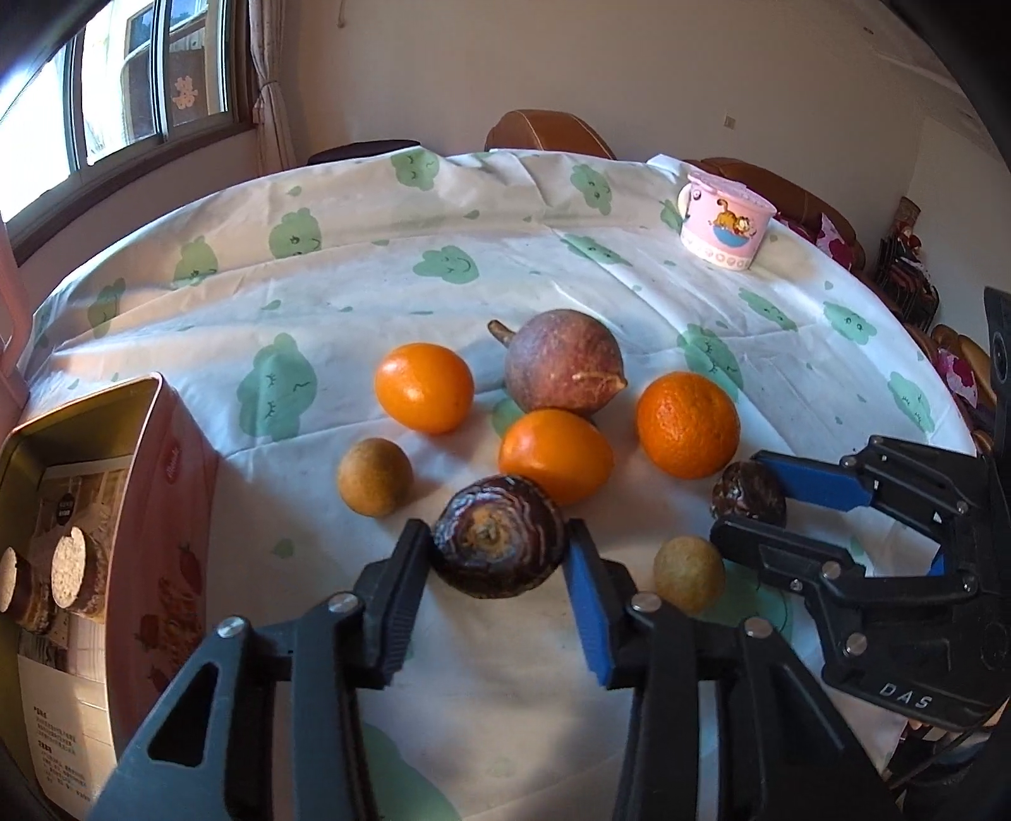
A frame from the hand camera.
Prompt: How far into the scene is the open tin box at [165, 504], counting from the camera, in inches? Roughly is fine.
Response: 4 in

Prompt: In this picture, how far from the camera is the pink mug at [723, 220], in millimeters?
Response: 286 mm

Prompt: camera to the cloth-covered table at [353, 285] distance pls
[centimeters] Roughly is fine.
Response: 23 cm

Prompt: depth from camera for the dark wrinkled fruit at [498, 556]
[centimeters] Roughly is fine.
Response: 10 cm

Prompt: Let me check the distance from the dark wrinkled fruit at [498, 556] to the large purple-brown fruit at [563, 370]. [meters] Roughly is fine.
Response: 0.07 m

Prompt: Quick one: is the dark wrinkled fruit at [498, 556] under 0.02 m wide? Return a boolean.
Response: false

